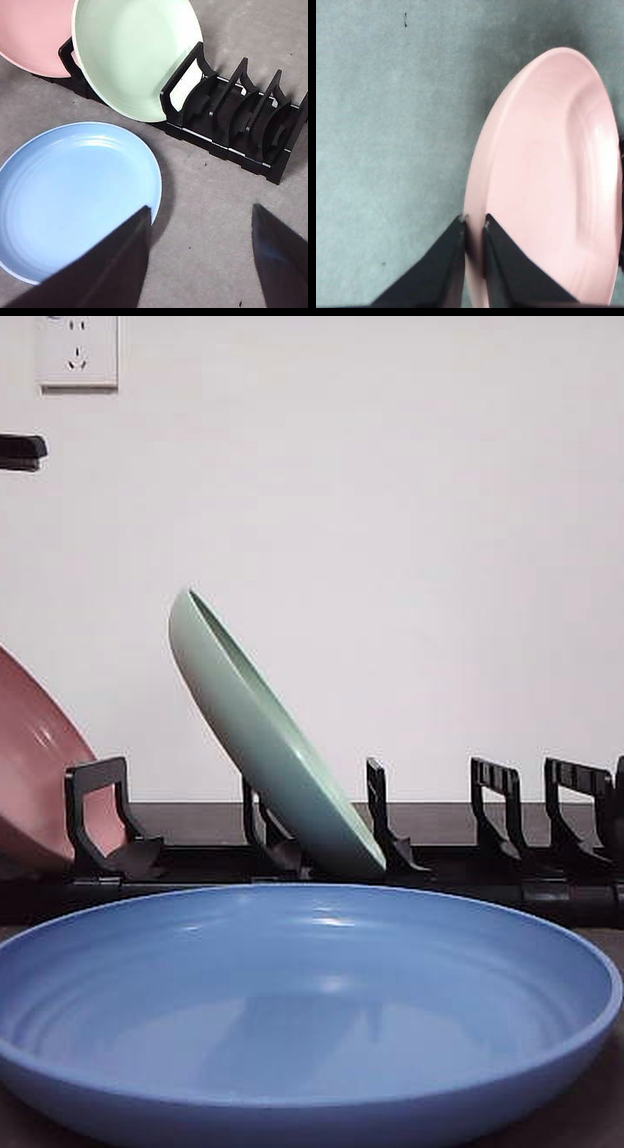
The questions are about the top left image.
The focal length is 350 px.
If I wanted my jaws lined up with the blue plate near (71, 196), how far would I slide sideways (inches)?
Approximately 6 inches to the left.
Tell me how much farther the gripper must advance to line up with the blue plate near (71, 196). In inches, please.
Around 10 inches to go.
